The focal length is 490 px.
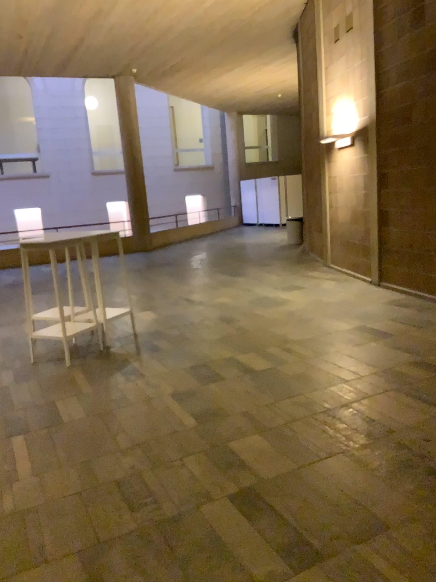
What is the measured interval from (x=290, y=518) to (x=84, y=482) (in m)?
1.13

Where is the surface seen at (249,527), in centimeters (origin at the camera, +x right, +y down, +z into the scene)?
(15, 108, 216)

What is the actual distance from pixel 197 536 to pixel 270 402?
1392mm

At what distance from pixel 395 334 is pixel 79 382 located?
293 centimetres

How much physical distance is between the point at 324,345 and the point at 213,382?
1.22 meters

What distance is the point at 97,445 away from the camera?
2986mm

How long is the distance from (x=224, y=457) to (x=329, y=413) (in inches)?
32.3

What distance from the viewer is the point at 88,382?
13.3 feet

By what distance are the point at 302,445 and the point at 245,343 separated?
198 centimetres

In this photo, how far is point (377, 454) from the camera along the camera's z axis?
2.66 metres

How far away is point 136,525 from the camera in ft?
7.35

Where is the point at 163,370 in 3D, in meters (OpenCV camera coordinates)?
(-0.46, 0.74, 4.20)

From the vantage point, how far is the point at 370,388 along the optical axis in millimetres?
3500

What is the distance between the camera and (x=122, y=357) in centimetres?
462

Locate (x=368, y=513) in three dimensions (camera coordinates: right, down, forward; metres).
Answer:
(0.68, 1.03, 2.19)

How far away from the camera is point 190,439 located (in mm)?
2986

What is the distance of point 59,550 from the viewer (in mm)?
2125

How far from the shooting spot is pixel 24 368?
14.7 ft
